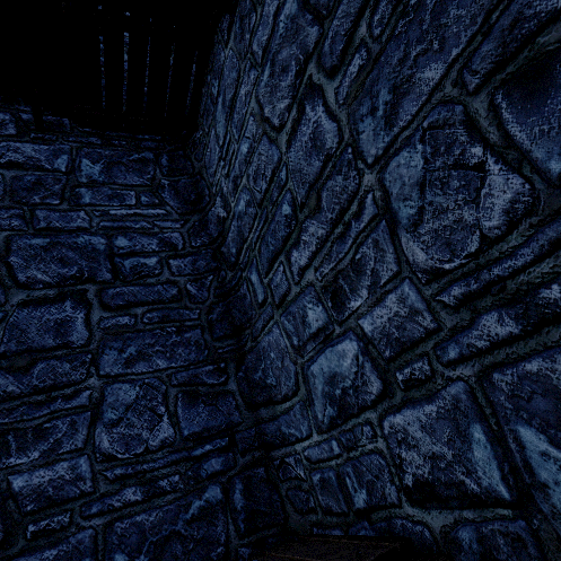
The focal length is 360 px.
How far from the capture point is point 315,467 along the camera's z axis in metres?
3.39

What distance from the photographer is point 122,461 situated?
12.4ft

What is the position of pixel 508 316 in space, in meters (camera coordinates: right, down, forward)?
(1.05, 0.16, 1.61)

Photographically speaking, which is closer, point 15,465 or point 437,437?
point 437,437

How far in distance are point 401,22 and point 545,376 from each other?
2.00m

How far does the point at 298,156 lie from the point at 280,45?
1079mm

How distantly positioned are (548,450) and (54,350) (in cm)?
446

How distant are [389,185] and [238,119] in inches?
110

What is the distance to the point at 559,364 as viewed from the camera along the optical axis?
1433 mm

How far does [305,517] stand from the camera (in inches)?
145

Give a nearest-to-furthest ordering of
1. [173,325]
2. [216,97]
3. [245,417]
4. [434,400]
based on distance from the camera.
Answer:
[434,400]
[245,417]
[173,325]
[216,97]

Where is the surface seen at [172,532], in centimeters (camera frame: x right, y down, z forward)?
(-104, 244, 362)

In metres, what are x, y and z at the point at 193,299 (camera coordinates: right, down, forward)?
(-1.17, 0.26, 4.99)

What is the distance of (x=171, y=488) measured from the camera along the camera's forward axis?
150 inches

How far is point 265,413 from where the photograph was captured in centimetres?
424

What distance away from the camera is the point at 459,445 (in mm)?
1913

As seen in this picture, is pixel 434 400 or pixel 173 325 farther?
pixel 173 325

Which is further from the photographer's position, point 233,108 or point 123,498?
point 233,108

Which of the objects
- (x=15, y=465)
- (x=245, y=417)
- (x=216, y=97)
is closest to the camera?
(x=15, y=465)

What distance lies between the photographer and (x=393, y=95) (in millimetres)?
2105

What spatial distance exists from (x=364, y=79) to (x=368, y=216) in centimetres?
89

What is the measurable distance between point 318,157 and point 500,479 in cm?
240

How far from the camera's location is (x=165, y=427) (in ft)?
13.4
